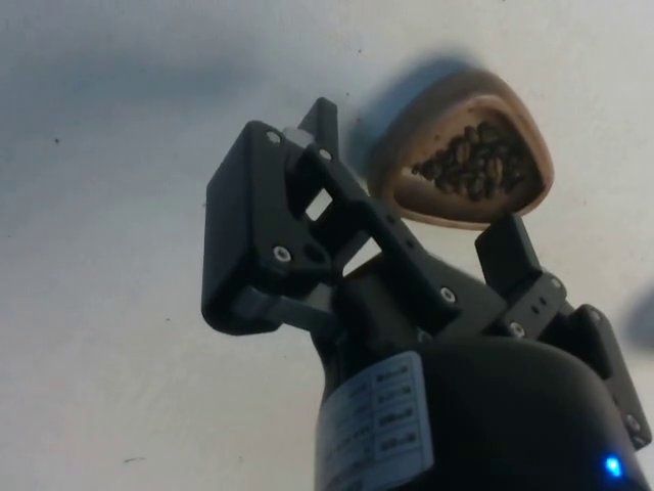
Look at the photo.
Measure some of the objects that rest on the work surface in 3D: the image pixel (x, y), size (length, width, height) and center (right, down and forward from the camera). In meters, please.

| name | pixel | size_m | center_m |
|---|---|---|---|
| brown ceramic bowl | [441, 112] | [0.089, 0.071, 0.026] | [0.067, -0.039, 0.296] |

